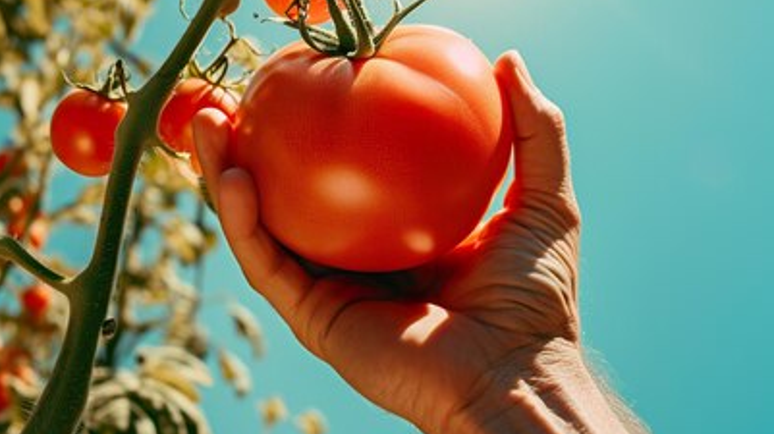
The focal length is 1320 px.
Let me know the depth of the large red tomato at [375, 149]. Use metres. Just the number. 0.414
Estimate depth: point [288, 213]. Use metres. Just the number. 0.422
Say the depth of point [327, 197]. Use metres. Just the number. 0.414
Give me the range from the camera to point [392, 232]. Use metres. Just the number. 0.416
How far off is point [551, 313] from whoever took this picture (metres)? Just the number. 0.472
